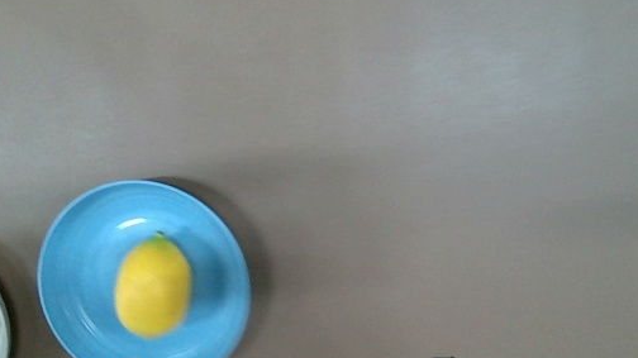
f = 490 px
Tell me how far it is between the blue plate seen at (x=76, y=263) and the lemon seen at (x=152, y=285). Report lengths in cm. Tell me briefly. Estimated: 10.5 cm.
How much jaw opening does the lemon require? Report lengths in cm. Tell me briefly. Probably around 6.2 cm.
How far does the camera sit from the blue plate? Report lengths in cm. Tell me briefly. It's about 45.9 cm away.
